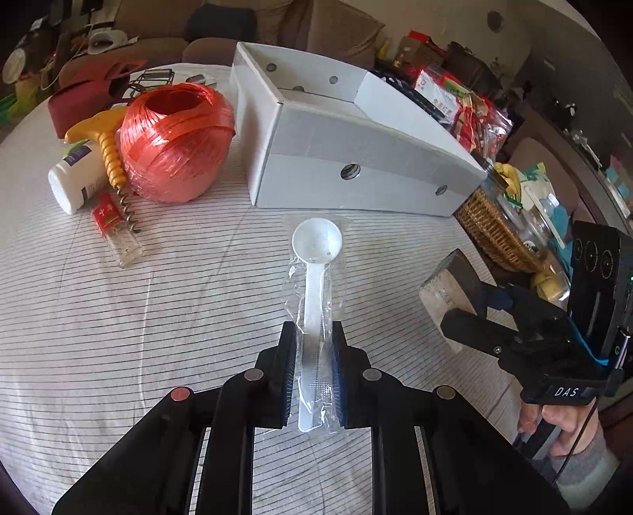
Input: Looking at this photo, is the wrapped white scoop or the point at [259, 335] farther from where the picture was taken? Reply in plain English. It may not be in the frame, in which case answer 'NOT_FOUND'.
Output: Of the pair the wrapped white scoop and the point at [259, 335], the one farther out is the point at [259, 335].
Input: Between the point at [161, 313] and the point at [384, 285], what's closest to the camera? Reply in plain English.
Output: Between the point at [384, 285] and the point at [161, 313], the nearer to the camera turns out to be the point at [161, 313].
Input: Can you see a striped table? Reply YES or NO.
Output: YES
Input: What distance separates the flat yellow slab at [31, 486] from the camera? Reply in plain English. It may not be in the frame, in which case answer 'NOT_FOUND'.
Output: NOT_FOUND
